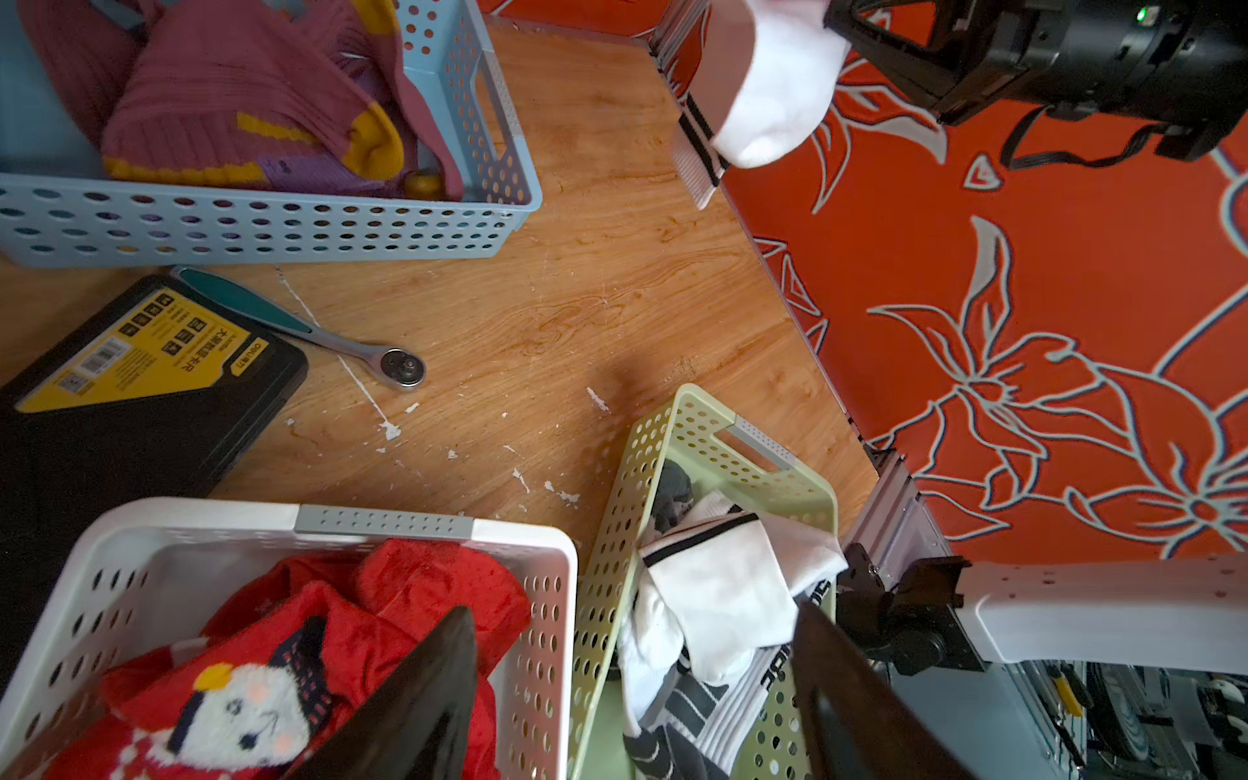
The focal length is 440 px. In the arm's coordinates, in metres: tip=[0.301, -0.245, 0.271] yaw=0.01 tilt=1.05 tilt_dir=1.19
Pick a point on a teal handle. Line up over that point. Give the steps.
Teal handle: at (205, 283)
Going straight down, the gripper lands at: (420, 614)
Offset right in the image ≈ -0.157 m
Offset up in the image ≈ 0.170 m
Image right, in the arm's axes = (cos(yaw), sin(yaw)) = (cos(0.01), sin(0.01)) = (1.000, 0.010)
Image up, in the arm's axes = (-sin(yaw), cos(yaw)) = (-0.010, 1.000)
Move = offset right × image right + offset up × image up = -0.157 × (1.000, 0.010) + 0.170 × (-0.010, 1.000) = (-0.159, 0.168) m
Goal = tip + move = (0.301, -0.245) + (-0.159, 0.168) = (0.142, -0.077) m
Length of the move = √((-0.159)² + 0.168²) = 0.231 m
Already lined up (within 0.02 m)? 0.231 ≥ 0.02, so no
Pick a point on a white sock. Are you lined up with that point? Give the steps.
White sock: at (721, 586)
Going straight down, the gripper lands at: (420, 614)
Offset right in the image ≈ 0.157 m
Offset up in the image ≈ 0.013 m
Image right, in the arm's axes = (cos(yaw), sin(yaw)) = (cos(0.01), sin(0.01)) = (1.000, 0.010)
Image up, in the arm's axes = (-sin(yaw), cos(yaw)) = (-0.010, 1.000)
Move = offset right × image right + offset up × image up = 0.157 × (1.000, 0.010) + 0.013 × (-0.010, 1.000) = (0.157, 0.015) m
Goal = tip + move = (0.301, -0.245) + (0.157, 0.015) = (0.458, -0.230) m
Length of the move = √(0.157² + 0.015²) = 0.158 m
Lined up (within 0.02 m)? 0.158 ≥ 0.02, so no
